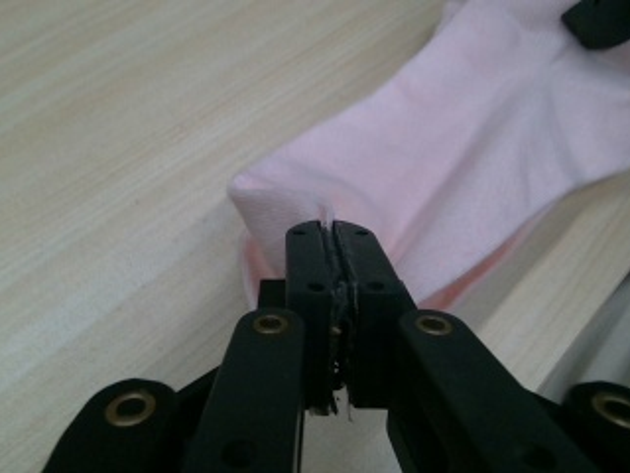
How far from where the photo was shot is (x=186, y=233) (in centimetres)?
14.5

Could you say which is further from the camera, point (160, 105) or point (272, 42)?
point (272, 42)

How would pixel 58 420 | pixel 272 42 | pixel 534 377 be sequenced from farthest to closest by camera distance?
pixel 272 42 > pixel 534 377 > pixel 58 420

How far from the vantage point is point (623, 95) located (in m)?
0.165

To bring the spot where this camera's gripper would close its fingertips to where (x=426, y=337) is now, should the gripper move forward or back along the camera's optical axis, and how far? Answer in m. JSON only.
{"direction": "back", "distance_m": 0.044}

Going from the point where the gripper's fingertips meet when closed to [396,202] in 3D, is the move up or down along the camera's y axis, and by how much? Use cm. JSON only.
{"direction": "up", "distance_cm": 1.9}

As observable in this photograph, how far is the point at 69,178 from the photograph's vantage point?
0.486 feet

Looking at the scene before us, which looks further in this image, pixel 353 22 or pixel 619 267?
pixel 353 22

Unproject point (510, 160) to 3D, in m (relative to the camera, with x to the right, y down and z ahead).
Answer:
(0.067, -0.026, 0.150)

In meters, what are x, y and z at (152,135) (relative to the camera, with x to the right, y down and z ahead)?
(-0.062, -0.039, 0.160)

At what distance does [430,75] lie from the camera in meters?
0.167

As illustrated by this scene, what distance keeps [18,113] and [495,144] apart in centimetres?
17.8

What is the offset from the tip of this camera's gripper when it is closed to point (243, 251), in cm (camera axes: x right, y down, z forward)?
(-2.7, -0.3, 2.8)

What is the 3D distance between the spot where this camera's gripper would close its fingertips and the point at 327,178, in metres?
0.040

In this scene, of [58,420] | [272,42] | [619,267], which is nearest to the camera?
[58,420]

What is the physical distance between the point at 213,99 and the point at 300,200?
0.073m

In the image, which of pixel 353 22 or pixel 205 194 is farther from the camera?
pixel 353 22

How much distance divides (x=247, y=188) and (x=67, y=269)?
65mm

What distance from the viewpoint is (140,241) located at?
0.141 metres

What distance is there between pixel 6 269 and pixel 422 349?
0.134 meters

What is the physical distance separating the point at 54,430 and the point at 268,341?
91mm

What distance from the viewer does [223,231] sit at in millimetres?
146

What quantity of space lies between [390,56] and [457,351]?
0.158 m

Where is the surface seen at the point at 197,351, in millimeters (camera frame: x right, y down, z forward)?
(-36, 35, 129)

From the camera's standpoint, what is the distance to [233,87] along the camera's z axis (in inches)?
6.82

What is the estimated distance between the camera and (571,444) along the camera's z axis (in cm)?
5.0

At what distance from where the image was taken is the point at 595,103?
6.48 inches
